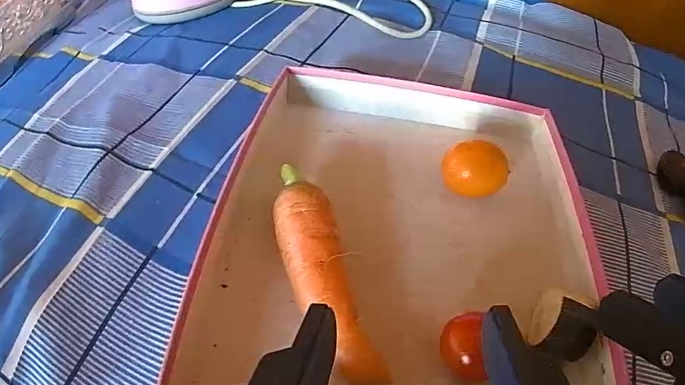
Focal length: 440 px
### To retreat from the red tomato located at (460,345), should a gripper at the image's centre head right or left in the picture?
left

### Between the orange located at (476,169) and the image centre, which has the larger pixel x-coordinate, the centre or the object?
the object

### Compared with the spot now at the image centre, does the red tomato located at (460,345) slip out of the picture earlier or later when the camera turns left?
earlier

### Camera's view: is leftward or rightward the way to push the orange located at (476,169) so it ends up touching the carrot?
leftward

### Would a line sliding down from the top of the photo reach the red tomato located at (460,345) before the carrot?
no

